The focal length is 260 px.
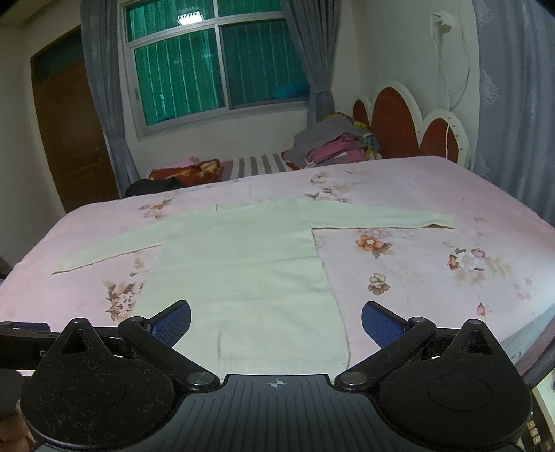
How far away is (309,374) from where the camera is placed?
30.2 centimetres

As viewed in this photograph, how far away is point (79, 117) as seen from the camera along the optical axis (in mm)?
1866

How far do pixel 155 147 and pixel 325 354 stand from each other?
240.5 centimetres

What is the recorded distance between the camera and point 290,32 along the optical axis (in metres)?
1.844

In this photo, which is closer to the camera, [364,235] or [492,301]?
[492,301]

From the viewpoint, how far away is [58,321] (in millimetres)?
386

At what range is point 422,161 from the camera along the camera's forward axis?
983mm

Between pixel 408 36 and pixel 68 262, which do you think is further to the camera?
pixel 408 36

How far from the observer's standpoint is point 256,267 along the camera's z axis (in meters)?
0.513

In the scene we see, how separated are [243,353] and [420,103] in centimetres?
165.7

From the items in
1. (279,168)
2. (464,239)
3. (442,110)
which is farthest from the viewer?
(279,168)

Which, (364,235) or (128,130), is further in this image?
(128,130)

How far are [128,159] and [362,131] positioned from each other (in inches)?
80.70

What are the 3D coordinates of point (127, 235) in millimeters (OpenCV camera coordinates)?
(-454, 25, 692)

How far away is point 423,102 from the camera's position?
4.209 ft

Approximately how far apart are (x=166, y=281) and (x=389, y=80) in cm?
195.8

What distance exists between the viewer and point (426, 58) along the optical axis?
111.8 cm

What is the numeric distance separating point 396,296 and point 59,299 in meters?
0.743

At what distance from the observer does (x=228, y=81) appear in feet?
6.822

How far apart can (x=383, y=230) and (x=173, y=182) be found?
136.9 cm

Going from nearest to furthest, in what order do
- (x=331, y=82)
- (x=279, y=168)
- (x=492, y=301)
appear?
(x=492, y=301), (x=279, y=168), (x=331, y=82)

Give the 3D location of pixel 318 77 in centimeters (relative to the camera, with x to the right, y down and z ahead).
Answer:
(36.6, -131.8, 202.4)

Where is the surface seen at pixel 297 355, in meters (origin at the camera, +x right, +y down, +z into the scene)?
(0.028, 0.180, 0.329)
